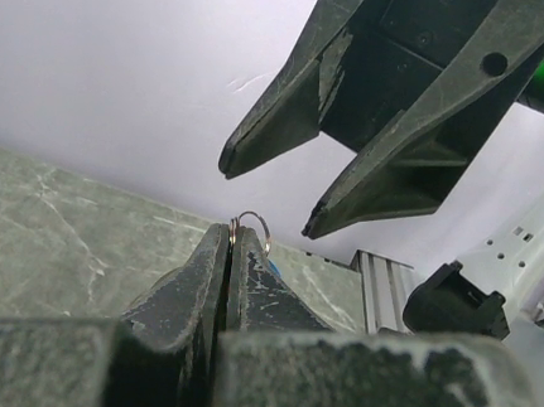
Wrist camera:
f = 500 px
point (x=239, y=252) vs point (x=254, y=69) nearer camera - Point (x=239, y=252).
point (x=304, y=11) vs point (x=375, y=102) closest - Point (x=375, y=102).
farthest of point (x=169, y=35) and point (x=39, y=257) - Point (x=169, y=35).
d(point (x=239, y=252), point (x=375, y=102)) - 0.11 metres.
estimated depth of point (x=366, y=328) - 0.62 metres.
